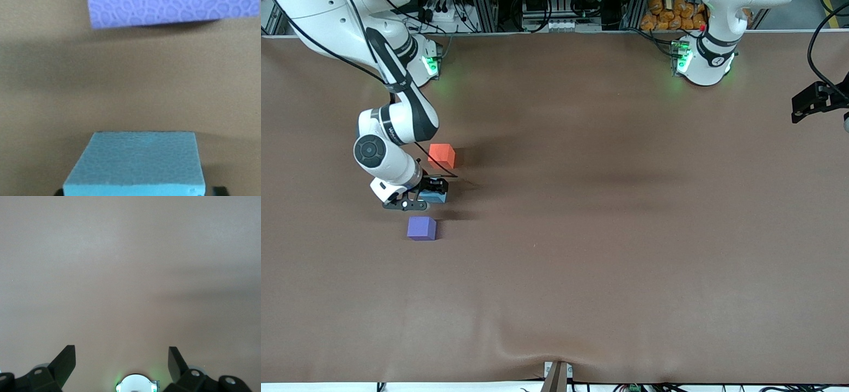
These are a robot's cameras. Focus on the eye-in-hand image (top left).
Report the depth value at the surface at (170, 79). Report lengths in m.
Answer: Depth: 0.163 m.
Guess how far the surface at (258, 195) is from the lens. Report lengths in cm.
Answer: Depth: 17.6 cm.
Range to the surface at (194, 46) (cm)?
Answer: It's roughly 15.7 cm from the lens.
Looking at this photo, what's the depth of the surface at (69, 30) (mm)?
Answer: Depth: 163 mm.
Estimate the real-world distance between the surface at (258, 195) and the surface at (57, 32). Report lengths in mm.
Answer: They're about 153 mm apart.
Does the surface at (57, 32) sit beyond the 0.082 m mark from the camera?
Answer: Yes.
